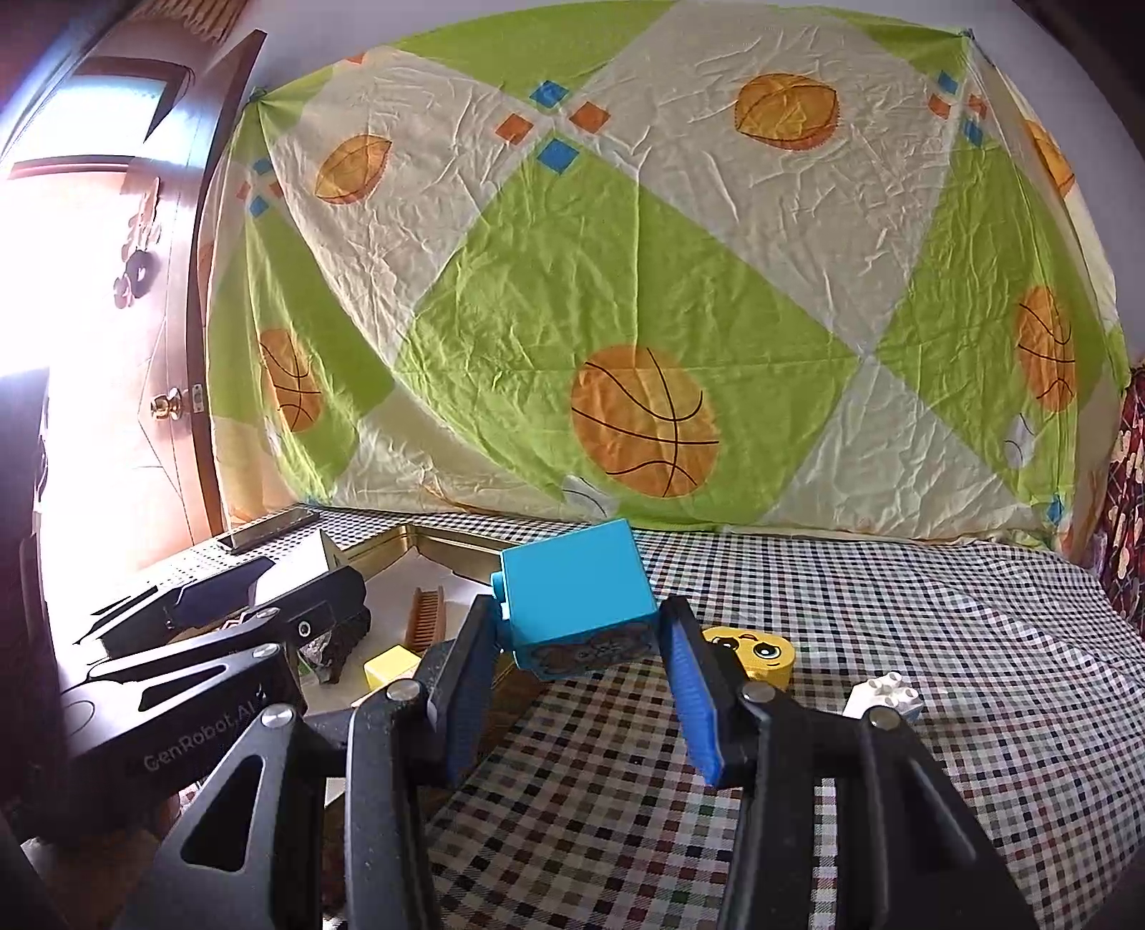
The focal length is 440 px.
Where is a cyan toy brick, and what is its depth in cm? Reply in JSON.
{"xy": [577, 605], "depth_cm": 10.9}
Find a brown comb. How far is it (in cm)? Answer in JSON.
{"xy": [423, 619], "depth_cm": 29.6}
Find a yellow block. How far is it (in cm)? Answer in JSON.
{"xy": [391, 666], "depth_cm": 22.0}
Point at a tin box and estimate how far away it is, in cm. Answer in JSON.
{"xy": [459, 548], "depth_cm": 38.1}
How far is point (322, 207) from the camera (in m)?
0.453
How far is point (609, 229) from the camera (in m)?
0.399
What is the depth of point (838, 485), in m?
0.415
